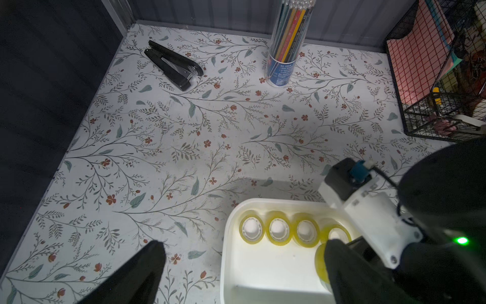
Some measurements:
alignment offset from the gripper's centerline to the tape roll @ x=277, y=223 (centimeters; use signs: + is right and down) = (6.5, 16.7)
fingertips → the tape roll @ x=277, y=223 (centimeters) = 24.3
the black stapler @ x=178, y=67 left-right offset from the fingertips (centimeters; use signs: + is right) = -15.9
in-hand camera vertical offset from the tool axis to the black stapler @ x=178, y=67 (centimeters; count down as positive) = -7.2
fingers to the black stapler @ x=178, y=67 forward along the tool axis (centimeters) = 40.0
